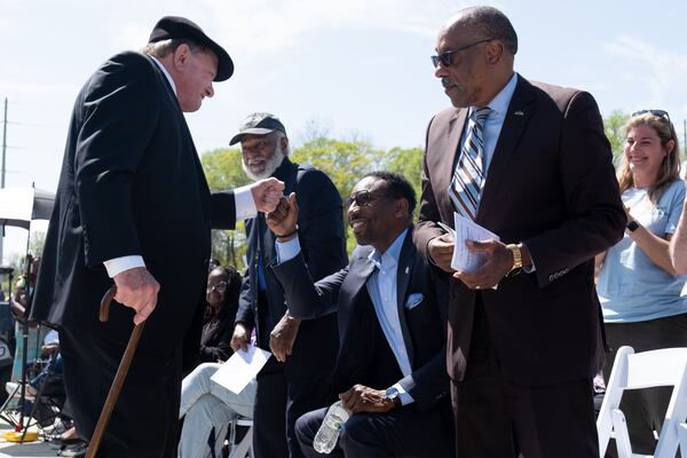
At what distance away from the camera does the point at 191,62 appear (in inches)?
138

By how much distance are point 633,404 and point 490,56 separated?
229 centimetres

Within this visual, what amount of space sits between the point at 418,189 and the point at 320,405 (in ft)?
141

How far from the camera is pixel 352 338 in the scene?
14.9 ft

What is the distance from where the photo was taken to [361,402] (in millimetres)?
4262

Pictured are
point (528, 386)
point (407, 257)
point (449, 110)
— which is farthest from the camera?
point (407, 257)

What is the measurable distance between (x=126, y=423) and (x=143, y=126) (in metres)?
1.05

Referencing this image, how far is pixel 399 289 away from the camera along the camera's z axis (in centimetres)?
447

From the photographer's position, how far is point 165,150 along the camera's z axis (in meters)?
3.16

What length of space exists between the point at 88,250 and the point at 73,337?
0.39m

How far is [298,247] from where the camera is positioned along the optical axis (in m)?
4.73

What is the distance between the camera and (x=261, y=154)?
17.9 ft

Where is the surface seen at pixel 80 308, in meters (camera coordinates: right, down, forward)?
(-0.91, 0.28, 3.02)

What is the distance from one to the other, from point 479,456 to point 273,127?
9.77 ft

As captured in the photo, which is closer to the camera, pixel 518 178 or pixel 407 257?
pixel 518 178

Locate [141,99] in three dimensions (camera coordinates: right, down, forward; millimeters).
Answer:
(-718, -462, 3098)

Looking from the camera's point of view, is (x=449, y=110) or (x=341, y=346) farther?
(x=341, y=346)

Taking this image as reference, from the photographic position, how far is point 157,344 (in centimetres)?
314

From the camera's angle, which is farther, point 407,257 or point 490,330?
point 407,257

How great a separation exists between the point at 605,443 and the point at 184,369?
1.84 m

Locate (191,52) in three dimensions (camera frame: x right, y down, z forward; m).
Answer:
(-0.61, -0.71, 3.50)

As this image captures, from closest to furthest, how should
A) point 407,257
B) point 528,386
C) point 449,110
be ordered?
point 528,386 → point 449,110 → point 407,257

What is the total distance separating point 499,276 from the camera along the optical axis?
268 centimetres
